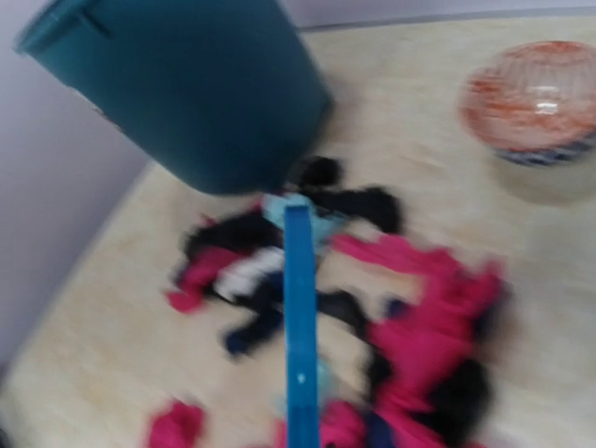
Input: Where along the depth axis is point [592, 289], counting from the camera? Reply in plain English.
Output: Roughly 11 inches from the viewpoint.
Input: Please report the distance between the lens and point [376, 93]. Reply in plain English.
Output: About 21 inches from the camera.
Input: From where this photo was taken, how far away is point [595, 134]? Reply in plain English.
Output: Point [595, 134] sits about 11 inches away.
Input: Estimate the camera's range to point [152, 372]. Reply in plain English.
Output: Roughly 18 inches from the viewpoint.
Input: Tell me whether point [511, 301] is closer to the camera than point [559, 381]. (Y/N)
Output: N
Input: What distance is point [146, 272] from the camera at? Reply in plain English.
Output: Somewhere near 22 inches.
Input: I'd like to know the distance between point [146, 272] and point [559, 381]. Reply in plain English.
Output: My estimate is 18 inches.
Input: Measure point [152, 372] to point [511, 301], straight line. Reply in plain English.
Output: It comes to 13 inches.
